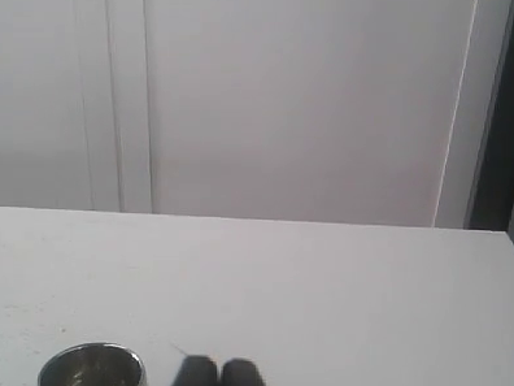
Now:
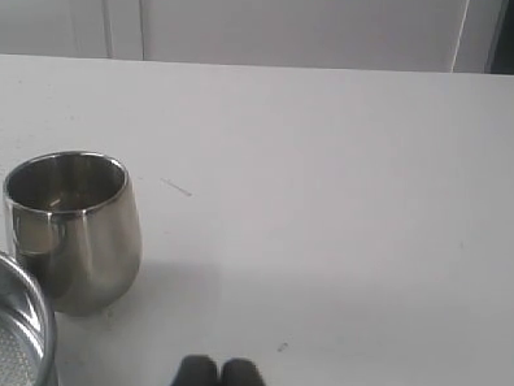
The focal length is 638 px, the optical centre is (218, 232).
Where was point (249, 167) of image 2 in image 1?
[250, 329]
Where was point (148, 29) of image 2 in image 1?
[157, 167]
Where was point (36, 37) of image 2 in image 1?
[54, 174]
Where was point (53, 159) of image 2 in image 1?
[79, 350]
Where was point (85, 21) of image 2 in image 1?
[99, 160]
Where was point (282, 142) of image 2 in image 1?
[279, 302]
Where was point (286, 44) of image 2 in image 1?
[283, 180]
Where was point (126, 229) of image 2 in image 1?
out of view
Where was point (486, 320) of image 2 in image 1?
out of view
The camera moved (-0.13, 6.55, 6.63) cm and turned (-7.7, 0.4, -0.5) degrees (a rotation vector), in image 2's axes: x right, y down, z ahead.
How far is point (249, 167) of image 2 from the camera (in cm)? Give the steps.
Match in image 1: (250, 329)
Lens distortion: small
Corrected for the turn = (250, 329) rotated by (7.7, -0.4, 0.5) degrees = (245, 243)
Disparity in y = 243 - 167 = 76 px
Pixels from centre = 243 - 232 = 11 px
Depth = (focal length * move down - pixels from centre * move ahead) / disparity = (638 * 6.55 - 11 * 6.63) / 76 = (4178.9 - 72.93) / 76 = 4105.97 / 76 = 54.0 cm
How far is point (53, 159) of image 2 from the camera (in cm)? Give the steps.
Match in image 1: (79, 350)
Lens distortion: small
Corrected for the turn = (79, 350) rotated by (7.7, -0.4, 0.5) degrees = (76, 262)
Disparity in y = 262 - 159 = 103 px
Pixels from centre = 262 - 232 = 30 px
Depth = (focal length * move down - pixels from centre * move ahead) / disparity = (638 * 6.55 - 30 * 6.63) / 103 = (4178.9 - 198.9) / 103 = 3980 / 103 = 38.6 cm
